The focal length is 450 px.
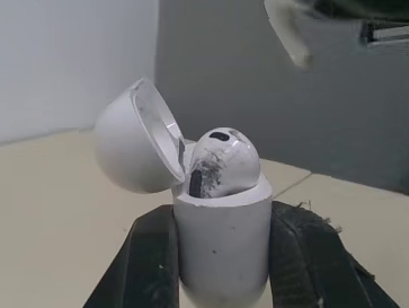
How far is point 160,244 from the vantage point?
7.6cm

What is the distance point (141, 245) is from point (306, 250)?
28 millimetres

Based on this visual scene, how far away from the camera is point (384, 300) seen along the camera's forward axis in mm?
65

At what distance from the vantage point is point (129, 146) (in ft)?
0.264

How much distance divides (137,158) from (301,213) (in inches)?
1.30

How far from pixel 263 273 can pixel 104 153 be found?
3.8cm

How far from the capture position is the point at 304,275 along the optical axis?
6.8cm

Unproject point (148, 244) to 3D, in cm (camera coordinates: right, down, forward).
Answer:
(-1.0, 1.6, 7.6)

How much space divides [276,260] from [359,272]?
18 millimetres

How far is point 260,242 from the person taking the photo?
8.3cm

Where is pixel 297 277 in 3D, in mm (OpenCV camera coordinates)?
(15, 20, 71)

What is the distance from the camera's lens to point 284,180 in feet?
2.126

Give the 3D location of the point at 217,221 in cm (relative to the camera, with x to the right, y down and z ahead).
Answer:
(0.2, 1.2, 7.9)

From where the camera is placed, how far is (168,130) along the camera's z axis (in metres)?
0.089

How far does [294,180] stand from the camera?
0.649 meters

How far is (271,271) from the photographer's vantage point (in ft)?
0.279
